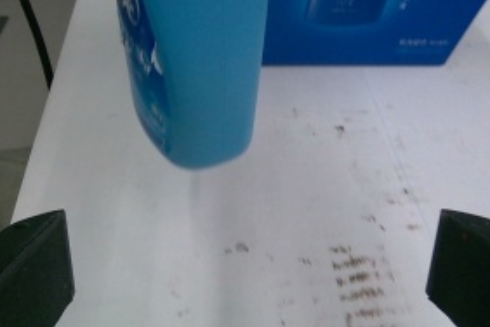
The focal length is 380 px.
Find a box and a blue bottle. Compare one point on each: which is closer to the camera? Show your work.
Box: at (329, 28), depth ≈ 33.8 cm
Blue bottle: at (193, 32), depth ≈ 10.5 cm
Compare the depths: 10.5 < 33.8
Closer: blue bottle
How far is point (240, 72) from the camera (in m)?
0.119
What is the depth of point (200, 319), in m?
0.232
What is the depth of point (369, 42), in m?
0.350
